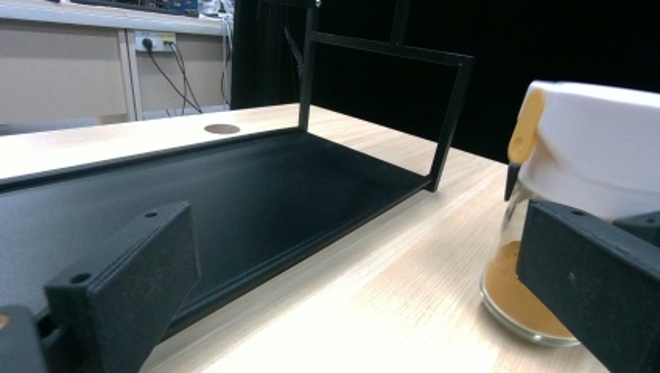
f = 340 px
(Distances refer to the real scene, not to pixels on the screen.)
pixel (176, 328) to pixel (579, 241) straight line	166 mm
farther of pixel (176, 328) and the jar at (584, 148)	Pixel (176, 328)
depth at pixel (355, 210)	290 mm
pixel (109, 109) / the jar at (584, 148) distance	1725 mm
closer: pixel (119, 30) or pixel (579, 241)	Pixel (579, 241)
